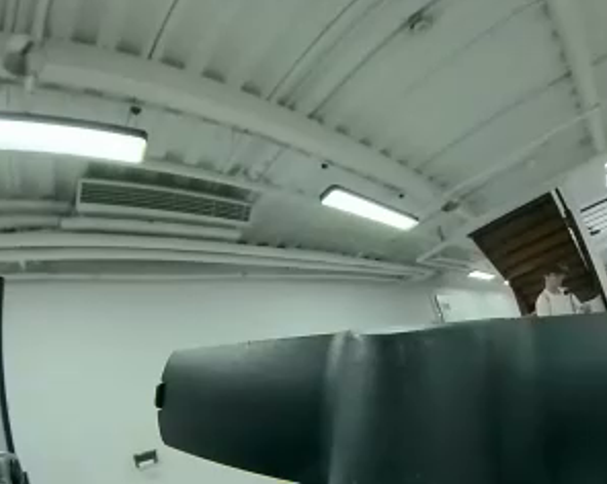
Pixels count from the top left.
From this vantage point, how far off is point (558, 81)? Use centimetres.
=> Depth: 184.4 cm.
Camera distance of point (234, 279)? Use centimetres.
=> About 318.1 cm from the camera.
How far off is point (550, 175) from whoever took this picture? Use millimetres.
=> I'd estimate 2803 mm.
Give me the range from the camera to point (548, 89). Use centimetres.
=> Approximately 192.6 cm.
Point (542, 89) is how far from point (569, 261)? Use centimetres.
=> Best guess: 272.8 cm.
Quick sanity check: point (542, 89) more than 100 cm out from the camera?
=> Yes.
